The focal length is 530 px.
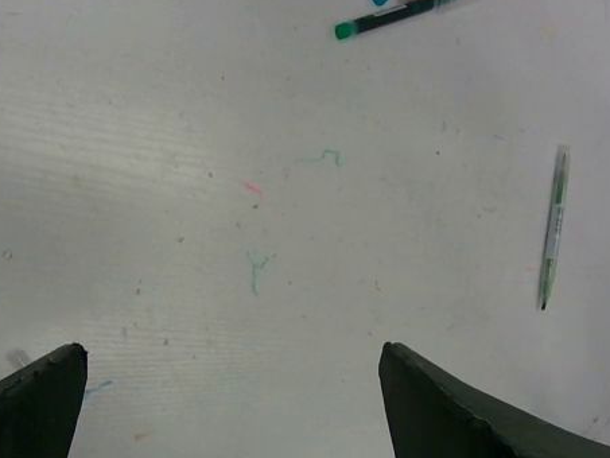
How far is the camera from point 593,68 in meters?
0.512

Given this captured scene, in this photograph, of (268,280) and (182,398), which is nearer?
(182,398)

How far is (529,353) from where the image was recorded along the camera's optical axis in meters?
0.462

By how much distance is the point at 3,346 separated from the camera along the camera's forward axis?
232 millimetres

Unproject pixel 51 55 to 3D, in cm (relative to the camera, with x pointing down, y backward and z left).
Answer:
(-8.2, -24.6, 12.0)

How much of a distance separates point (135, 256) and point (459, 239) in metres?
0.250

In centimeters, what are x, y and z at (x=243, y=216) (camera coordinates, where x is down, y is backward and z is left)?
(-0.7, -30.5, 3.6)

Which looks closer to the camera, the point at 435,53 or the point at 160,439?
the point at 160,439

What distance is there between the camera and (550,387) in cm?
48.1

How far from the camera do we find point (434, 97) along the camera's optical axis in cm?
39.3

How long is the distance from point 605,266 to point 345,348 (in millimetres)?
326

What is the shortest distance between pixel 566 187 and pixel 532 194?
3.9 centimetres

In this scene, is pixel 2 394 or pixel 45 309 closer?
pixel 2 394

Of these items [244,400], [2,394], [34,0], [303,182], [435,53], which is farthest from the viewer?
[435,53]

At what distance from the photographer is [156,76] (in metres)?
0.276

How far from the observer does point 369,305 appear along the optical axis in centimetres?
35.9

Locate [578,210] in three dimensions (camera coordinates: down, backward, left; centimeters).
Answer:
(-1.6, -50.2, -25.1)

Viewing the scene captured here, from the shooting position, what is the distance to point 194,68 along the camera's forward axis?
0.944ft

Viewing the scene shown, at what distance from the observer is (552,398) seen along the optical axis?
483mm

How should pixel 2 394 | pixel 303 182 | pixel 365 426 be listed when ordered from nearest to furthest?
pixel 2 394, pixel 303 182, pixel 365 426

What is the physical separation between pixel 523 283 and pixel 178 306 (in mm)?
308

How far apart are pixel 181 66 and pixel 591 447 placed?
0.260 m

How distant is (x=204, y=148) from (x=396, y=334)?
7.42 inches
